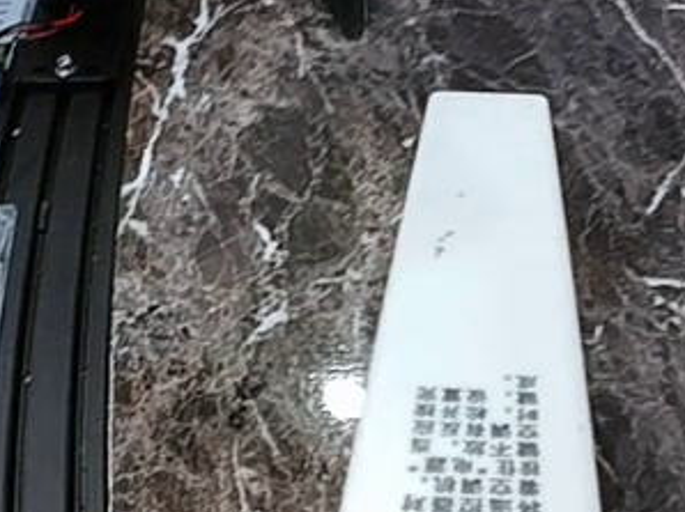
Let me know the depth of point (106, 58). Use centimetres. 48.4 centimetres
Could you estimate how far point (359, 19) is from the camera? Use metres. 0.168 metres
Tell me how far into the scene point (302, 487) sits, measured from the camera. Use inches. 13.8 inches
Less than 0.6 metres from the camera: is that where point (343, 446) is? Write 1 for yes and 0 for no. 1
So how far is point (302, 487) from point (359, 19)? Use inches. 9.5 inches
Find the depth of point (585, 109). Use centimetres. 52.3 centimetres
